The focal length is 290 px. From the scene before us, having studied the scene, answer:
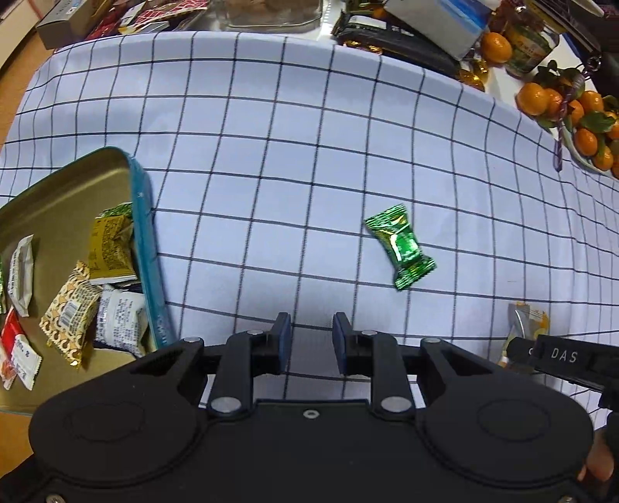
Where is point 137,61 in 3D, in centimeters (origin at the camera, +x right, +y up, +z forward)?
(-16.6, 18.0, 19.1)

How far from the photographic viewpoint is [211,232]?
20.8 cm

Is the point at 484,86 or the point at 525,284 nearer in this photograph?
the point at 525,284

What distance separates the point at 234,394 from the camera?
0.06 m

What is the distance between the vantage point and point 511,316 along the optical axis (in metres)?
0.21

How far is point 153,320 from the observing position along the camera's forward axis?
0.16 metres

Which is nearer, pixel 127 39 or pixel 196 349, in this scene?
pixel 196 349

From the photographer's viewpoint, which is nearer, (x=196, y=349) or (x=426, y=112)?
(x=196, y=349)

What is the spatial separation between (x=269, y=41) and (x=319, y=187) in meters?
0.14

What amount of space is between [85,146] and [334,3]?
320 millimetres

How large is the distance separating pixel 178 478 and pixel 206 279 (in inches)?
6.89

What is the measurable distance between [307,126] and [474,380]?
22.0cm

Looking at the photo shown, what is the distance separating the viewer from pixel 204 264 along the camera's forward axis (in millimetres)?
203

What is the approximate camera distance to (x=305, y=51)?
19.9 centimetres

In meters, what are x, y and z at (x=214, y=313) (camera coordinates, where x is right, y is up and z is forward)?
(-0.070, -0.044, 0.197)

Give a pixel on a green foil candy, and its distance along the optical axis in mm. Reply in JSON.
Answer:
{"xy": [400, 245], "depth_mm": 198}

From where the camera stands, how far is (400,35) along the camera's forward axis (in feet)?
0.76

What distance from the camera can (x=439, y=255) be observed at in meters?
0.21
